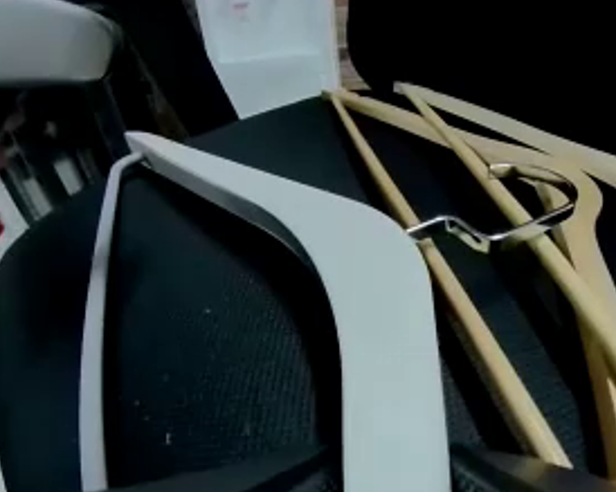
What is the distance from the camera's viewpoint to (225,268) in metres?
0.16

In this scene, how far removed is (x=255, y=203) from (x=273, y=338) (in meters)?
0.06

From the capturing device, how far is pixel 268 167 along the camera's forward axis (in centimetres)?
24.6

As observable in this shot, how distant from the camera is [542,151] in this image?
0.675 feet

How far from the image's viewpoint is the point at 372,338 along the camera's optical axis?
0.10 m

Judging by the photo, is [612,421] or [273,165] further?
[273,165]

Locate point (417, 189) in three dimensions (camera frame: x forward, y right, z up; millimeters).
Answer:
(200, 65, 36)

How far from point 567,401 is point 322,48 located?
792 mm

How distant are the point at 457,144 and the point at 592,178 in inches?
3.77

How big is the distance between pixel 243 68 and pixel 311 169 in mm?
628

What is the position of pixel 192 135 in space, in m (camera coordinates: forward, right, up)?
(0.338, -0.115, 0.107)

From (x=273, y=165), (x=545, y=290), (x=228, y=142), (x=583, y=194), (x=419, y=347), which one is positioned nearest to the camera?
(x=419, y=347)

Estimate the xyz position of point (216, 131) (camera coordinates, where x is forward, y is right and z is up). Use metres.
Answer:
(0.311, -0.084, 0.102)

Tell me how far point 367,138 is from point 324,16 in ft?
1.88

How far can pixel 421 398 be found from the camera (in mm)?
86

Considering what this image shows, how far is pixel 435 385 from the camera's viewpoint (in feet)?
0.29

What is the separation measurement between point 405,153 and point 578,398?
0.19m

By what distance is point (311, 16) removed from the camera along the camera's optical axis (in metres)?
0.67

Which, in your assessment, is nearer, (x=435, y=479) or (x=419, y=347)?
(x=435, y=479)

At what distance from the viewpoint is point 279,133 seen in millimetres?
291

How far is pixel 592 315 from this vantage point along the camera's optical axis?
96mm

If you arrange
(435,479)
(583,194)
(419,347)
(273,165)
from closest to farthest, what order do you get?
1. (435,479)
2. (419,347)
3. (583,194)
4. (273,165)
